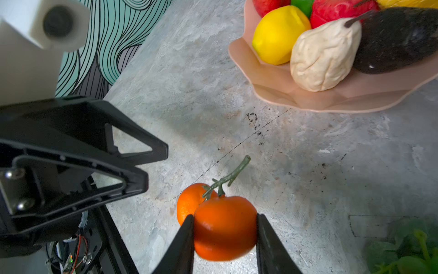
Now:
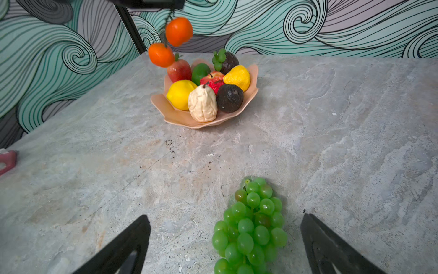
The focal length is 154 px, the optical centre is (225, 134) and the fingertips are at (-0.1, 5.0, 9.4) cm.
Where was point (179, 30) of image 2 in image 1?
out of view
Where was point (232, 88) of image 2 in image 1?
[432, 22]
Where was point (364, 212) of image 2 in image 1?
out of view
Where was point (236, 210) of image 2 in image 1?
out of view
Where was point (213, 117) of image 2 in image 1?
[338, 83]
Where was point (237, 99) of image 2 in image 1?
[431, 49]
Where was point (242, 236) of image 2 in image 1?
out of view
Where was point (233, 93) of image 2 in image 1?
[430, 36]
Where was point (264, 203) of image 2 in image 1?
out of view
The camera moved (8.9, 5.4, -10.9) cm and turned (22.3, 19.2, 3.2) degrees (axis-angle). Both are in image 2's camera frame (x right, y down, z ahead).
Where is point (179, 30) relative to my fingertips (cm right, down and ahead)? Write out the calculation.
In image 1: out of view, so can't triangulate
Depth by eye ~ 22.6 cm
Right of the camera ~ -6.8 cm
Down from the camera ~ -14.4 cm
Offset = (right, down, depth) - fingertips = (-6.8, -14.4, 22.6) - (-0.1, 5.0, 9.4) = (-6.7, -19.4, 13.2) cm
Between the fingers? no
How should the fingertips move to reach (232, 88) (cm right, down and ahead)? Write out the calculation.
In image 1: (432, 22)
Lens distortion: small
With the camera's turn undone = (432, 22) rotated by (-22.3, -19.2, -3.2) degrees = (310, 107)
Parallax in x = 310 - 232 = 78 px
Pixels from centre = 310 - 225 = 85 px
Depth = (focal length * move right - pixels from centre * move ahead) / parallax = (154 * 8.9 - 85 * (-10.9)) / 78 = (1370.6 - (-926.5)) / 78 = 2297.1 / 78 = 29.4 cm
Right of the camera ~ 1.5 cm
Down from the camera ~ -8.3 cm
Offset = (right, down, depth) - fingertips = (1.5, -8.3, 29.4) - (-0.1, 5.0, 9.4) = (1.6, -13.3, 20.0) cm
Between the fingers? no
